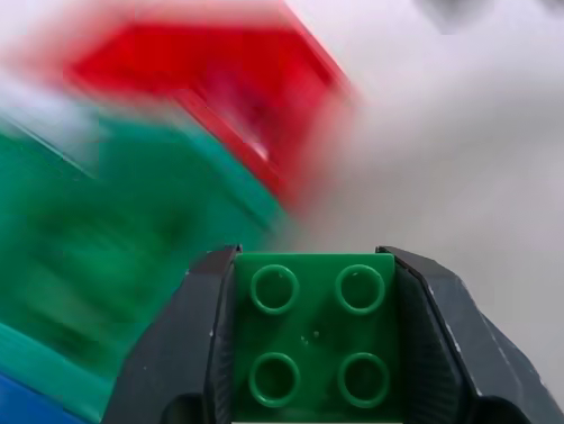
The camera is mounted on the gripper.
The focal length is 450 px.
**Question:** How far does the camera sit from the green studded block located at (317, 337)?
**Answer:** Somewhere near 0.08 meters.

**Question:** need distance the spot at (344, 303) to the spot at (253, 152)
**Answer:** My estimate is 0.14 meters.

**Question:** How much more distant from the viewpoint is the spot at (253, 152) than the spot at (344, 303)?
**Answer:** I'd say 0.13 meters.

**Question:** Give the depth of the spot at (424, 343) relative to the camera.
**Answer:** I'd estimate 0.07 meters.

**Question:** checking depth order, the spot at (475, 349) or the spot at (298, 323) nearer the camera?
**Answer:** Pretty sure it's the spot at (475, 349).

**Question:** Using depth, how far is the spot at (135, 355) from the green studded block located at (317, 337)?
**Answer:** 0.03 meters

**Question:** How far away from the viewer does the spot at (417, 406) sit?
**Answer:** Estimated at 0.07 meters.

